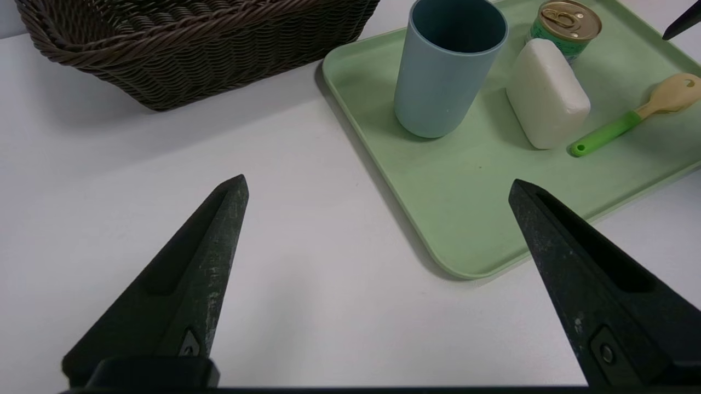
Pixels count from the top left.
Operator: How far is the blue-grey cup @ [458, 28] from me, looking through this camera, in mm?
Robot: approx. 285 mm
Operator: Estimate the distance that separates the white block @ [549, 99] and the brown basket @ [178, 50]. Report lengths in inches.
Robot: approx. 11.6 in
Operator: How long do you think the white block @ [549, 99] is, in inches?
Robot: approx. 3.4 in
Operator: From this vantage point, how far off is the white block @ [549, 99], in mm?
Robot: approx. 291 mm
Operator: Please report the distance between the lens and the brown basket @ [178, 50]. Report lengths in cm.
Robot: approx. 25.9 cm
